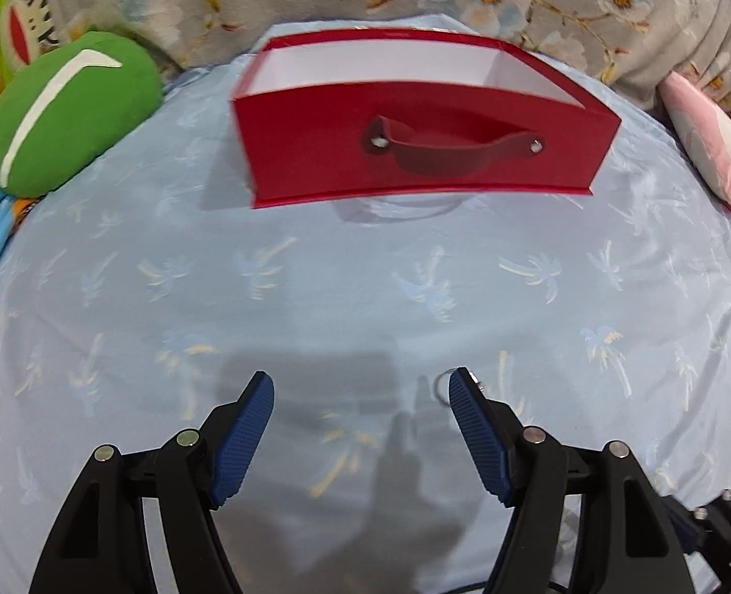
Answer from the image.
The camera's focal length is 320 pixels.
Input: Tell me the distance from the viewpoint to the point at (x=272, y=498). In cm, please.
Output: 12.4 centimetres
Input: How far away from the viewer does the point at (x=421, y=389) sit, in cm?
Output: 15.5 centimetres
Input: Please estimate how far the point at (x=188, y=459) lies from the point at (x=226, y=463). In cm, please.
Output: 1.0 centimetres
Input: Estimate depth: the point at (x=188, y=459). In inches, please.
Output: 2.5 inches
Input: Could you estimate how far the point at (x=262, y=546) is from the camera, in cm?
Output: 10.9 centimetres
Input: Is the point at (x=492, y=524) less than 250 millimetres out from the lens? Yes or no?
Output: yes
